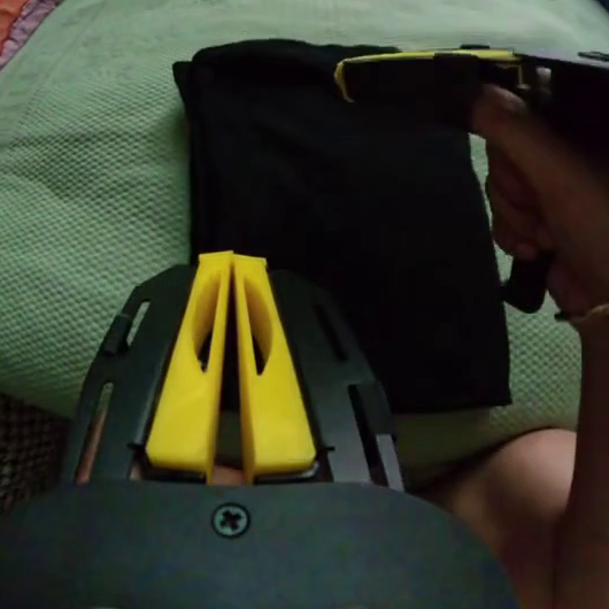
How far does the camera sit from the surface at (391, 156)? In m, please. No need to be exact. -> Estimated at 0.31 m.
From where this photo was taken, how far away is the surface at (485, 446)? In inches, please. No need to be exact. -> The surface at (485, 446) sits about 12 in away.
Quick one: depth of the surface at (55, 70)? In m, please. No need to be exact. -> Its depth is about 0.31 m.
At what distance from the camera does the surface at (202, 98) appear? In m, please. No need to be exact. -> I'd estimate 0.28 m.
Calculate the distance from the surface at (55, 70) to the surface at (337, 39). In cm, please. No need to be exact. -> Somewhere around 43 cm.
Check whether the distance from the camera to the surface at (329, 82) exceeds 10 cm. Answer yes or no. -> yes
